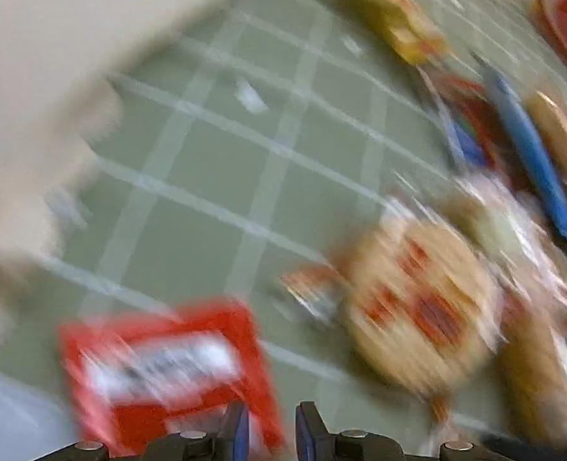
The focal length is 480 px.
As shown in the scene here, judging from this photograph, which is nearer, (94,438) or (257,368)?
(94,438)

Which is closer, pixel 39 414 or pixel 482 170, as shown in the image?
pixel 39 414

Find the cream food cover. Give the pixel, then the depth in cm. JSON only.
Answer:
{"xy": [44, 4], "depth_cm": 14.6}

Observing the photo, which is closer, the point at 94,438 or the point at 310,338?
the point at 94,438

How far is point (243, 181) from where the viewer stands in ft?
0.712

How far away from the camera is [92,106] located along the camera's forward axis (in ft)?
0.645

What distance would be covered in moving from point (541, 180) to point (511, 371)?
0.414ft

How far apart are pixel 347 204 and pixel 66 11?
0.516 feet

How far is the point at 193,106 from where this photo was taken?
8.84 inches

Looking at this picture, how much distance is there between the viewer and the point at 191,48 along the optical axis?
0.243m

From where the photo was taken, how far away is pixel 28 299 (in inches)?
6.13

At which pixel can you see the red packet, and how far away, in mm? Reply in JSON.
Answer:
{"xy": [169, 375], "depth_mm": 159}

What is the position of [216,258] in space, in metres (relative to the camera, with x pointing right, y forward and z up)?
(-0.027, 0.195, -0.011)

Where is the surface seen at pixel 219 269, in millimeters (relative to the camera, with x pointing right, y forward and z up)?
(-26, 193, -16)

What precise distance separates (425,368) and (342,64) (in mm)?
195

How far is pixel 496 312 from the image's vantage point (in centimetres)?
21.6

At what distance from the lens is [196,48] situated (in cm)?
24.4

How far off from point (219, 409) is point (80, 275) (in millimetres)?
72

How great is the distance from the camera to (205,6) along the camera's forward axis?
0.239m

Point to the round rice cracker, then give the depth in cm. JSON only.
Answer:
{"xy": [421, 311], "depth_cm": 19.6}

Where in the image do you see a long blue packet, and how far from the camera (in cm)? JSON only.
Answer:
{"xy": [532, 157], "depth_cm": 28.0}
